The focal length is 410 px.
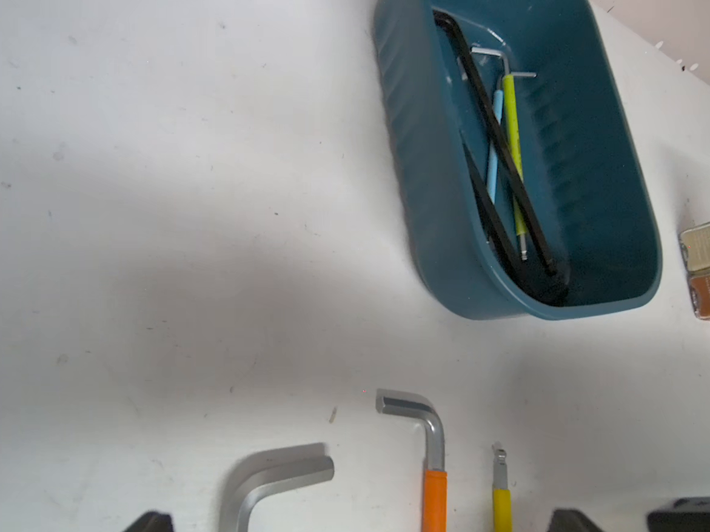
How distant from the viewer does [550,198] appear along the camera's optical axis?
319 millimetres

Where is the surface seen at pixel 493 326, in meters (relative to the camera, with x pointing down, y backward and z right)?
(0.039, -0.266, 0.092)

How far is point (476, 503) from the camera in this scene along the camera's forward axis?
222 mm

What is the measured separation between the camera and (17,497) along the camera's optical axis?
14.2 centimetres

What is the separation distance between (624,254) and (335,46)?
23.0 centimetres

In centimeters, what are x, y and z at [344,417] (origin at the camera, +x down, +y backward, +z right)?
(7.3, -20.3, -0.5)

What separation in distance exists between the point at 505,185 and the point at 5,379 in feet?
0.996

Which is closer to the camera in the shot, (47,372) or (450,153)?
(47,372)

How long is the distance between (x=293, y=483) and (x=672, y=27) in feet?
2.107

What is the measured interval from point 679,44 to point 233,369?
657 mm

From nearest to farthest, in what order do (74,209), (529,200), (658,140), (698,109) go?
(74,209) → (529,200) → (658,140) → (698,109)

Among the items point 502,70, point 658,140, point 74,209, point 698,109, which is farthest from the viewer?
point 698,109

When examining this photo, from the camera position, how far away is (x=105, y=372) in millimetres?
165

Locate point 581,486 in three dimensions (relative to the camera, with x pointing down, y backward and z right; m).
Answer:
(0.139, -0.261, 0.153)

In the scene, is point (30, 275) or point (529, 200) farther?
point (529, 200)

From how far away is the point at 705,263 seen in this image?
0.389m

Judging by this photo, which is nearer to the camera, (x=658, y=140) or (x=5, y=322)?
(x=5, y=322)

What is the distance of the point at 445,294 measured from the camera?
0.233 metres

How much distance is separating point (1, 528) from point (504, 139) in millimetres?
330

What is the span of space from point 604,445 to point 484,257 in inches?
7.70

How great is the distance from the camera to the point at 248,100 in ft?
0.763

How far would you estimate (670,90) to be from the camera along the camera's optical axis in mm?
503

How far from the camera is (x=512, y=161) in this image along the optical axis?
0.978ft
